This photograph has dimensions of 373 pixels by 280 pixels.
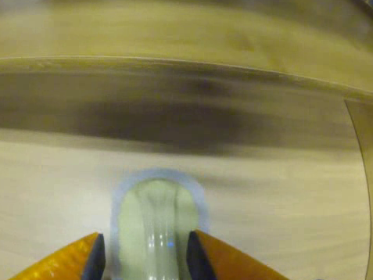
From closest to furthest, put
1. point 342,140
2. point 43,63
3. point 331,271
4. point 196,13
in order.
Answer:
point 43,63 < point 196,13 < point 331,271 < point 342,140

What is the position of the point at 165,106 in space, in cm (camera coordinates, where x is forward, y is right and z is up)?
(25.2, -2.1, 3.8)

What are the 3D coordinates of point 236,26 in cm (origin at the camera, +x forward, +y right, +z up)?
(13.9, 3.4, 8.0)

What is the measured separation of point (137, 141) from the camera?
22.9cm

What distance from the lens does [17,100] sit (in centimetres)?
22.9

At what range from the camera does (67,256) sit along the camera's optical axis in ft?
0.33

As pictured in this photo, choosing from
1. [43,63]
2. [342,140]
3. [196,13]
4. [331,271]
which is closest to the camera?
[43,63]

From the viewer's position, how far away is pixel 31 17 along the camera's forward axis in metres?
0.13

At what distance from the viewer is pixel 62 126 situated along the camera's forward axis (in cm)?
22.4

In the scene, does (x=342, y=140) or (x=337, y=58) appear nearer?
(x=337, y=58)

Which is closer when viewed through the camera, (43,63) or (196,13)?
(43,63)

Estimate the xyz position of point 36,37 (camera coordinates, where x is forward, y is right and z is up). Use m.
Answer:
(0.115, -0.084, 0.069)

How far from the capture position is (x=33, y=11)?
131 millimetres

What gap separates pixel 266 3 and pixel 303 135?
16.1cm

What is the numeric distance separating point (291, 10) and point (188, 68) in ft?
0.43

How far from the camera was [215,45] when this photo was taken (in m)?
0.12

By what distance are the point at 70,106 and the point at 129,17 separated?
143 mm

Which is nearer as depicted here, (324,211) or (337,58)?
(337,58)

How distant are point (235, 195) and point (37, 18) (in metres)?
0.22

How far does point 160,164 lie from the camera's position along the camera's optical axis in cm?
22.1

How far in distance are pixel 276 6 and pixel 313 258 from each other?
0.844 ft

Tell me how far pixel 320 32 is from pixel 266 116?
124mm

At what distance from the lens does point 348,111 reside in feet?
0.92
